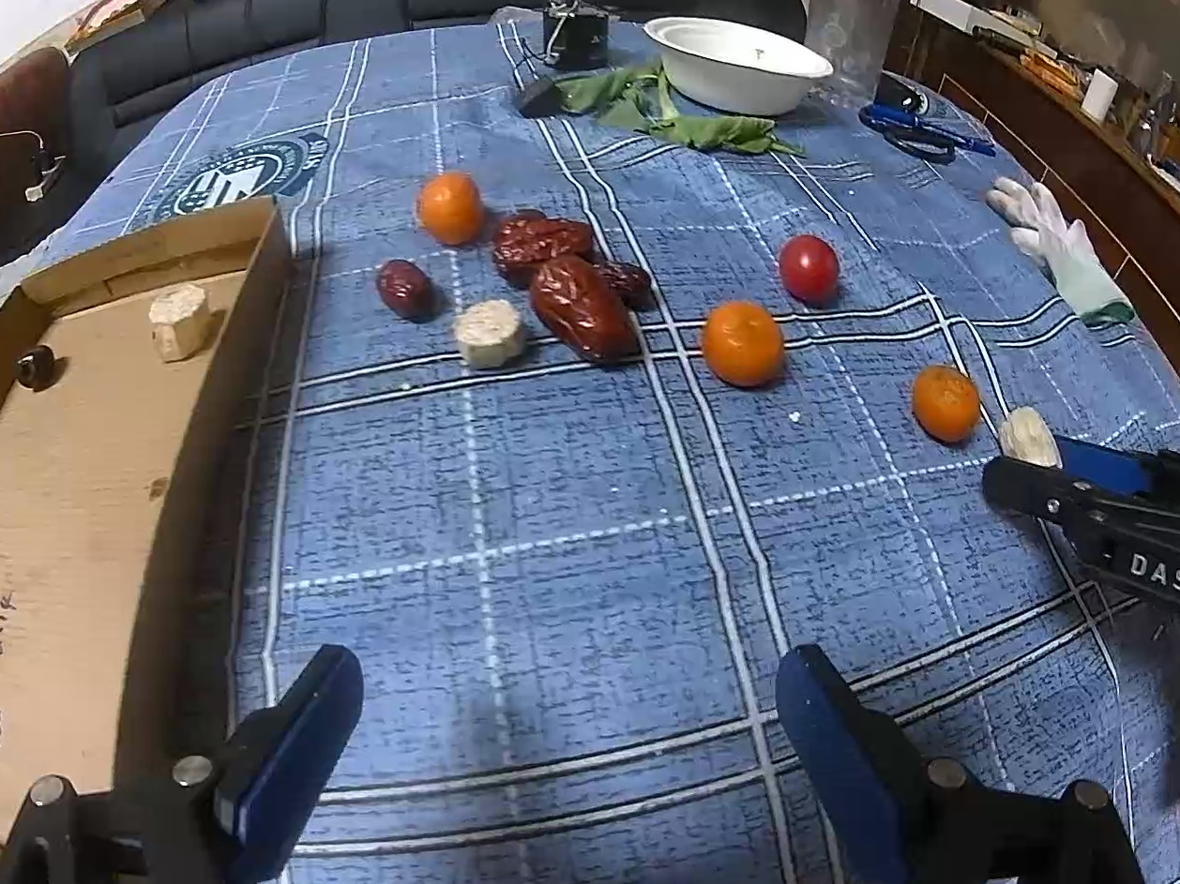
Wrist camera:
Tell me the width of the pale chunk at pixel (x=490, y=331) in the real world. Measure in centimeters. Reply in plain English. The pale chunk at pixel (x=490, y=331) measures 2.6 cm across.
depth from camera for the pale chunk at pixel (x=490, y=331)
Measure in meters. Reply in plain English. The estimated depth of the pale chunk at pixel (x=490, y=331) from the camera is 0.202 m.
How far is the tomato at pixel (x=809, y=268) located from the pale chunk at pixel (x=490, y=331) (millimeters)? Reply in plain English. The direct distance between the tomato at pixel (x=809, y=268) and the pale chunk at pixel (x=490, y=331) works out to 140 mm.
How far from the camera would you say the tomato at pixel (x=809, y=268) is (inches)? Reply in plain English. In this image, the depth of the tomato at pixel (x=809, y=268) is roughly 8.8 in.
